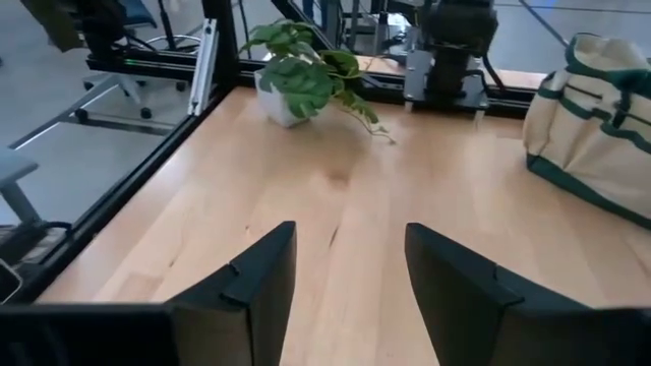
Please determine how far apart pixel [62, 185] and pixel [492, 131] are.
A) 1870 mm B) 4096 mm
A)
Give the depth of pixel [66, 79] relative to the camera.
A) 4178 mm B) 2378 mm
B)
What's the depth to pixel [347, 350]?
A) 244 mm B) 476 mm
A)
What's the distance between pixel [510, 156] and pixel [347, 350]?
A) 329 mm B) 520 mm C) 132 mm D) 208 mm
A)
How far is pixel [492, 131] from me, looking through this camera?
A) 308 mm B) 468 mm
B)
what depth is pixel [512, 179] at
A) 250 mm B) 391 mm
B)
